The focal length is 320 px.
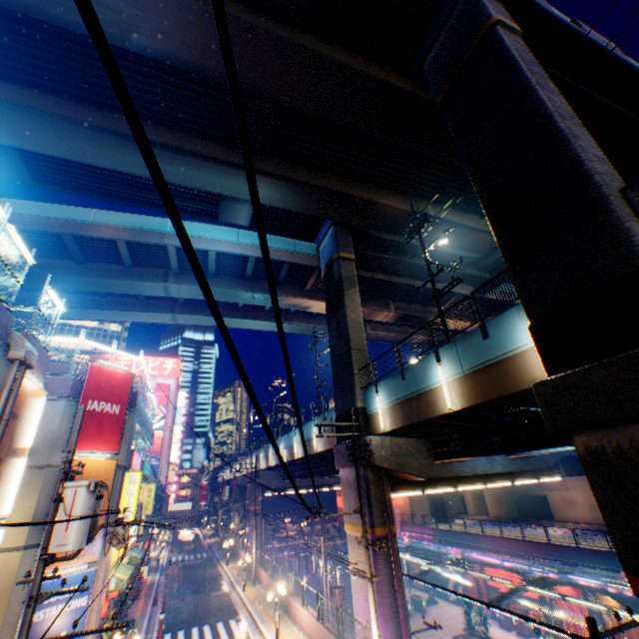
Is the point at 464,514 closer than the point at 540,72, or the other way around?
the point at 540,72

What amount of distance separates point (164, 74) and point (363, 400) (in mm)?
20008

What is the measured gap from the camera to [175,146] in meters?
17.7

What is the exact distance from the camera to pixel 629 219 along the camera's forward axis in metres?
7.38

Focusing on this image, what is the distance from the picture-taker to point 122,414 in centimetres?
1770

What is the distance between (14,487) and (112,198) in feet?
61.0

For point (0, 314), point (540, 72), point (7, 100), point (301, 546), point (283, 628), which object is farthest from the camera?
point (301, 546)

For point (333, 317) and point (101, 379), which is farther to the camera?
point (333, 317)

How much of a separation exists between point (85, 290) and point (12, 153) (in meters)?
11.2

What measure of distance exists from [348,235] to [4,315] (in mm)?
19819

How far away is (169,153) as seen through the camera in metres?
18.0

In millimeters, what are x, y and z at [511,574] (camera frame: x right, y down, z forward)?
(18169, 24115, 30203)

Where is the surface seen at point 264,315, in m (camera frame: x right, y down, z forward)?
(-6.03, -0.49, 34.75)

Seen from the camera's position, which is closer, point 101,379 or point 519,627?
point 101,379

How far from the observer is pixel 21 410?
1109 cm

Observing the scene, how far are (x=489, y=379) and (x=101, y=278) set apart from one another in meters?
28.3

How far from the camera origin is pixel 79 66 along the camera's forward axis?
1530 centimetres

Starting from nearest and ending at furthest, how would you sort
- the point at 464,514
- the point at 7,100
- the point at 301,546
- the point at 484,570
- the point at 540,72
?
the point at 540,72 → the point at 7,100 → the point at 484,570 → the point at 301,546 → the point at 464,514

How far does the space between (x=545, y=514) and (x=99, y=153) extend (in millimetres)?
69142

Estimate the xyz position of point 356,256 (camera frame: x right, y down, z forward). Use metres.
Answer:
(3.01, -5.10, 25.72)

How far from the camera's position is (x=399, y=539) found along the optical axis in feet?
116

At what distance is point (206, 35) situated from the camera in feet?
44.1

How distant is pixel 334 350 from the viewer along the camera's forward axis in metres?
21.7
